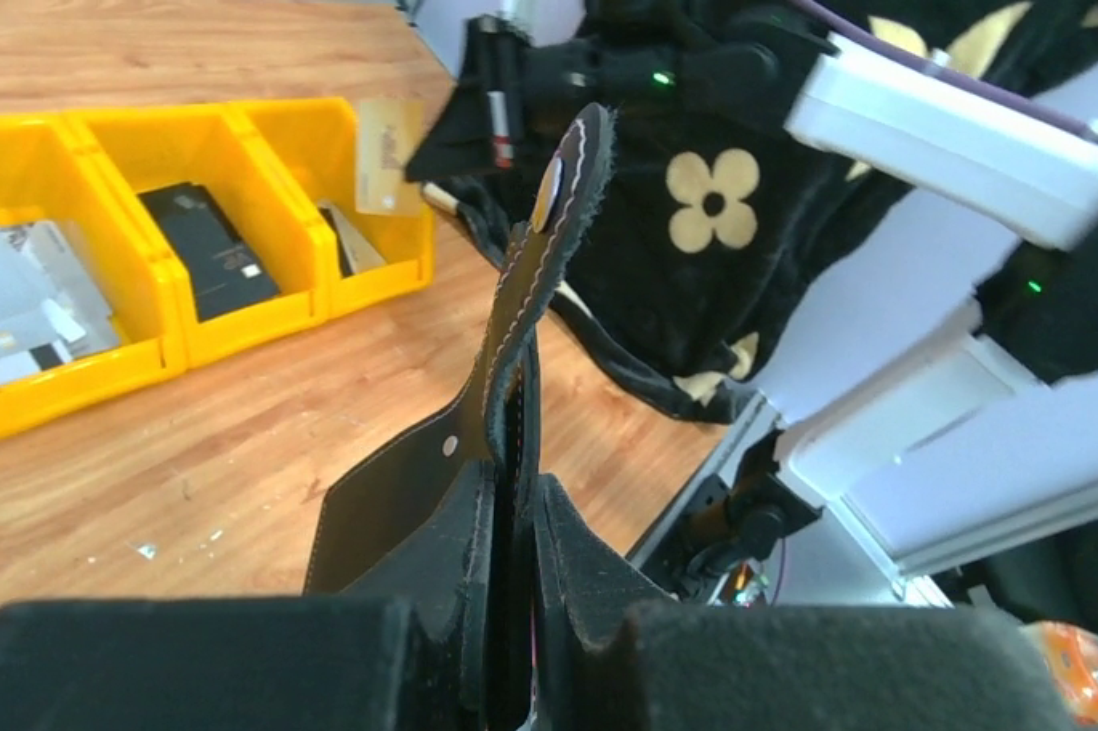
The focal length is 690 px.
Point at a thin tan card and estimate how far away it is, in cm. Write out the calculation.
Pixel: (388, 116)
Edges: (389, 100), (389, 214)
Size in pixels = 214 - 100 = 114 px
Actual size ~ 8.5 cm
Distance = focal length * actual size / size in pixels = 690 * 8.5 / 114 = 51.4 cm
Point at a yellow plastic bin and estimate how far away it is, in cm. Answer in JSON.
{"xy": [7, 164], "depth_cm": 43.9}
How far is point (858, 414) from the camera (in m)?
0.53
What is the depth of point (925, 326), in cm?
79.1
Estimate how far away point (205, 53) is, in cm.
66.2
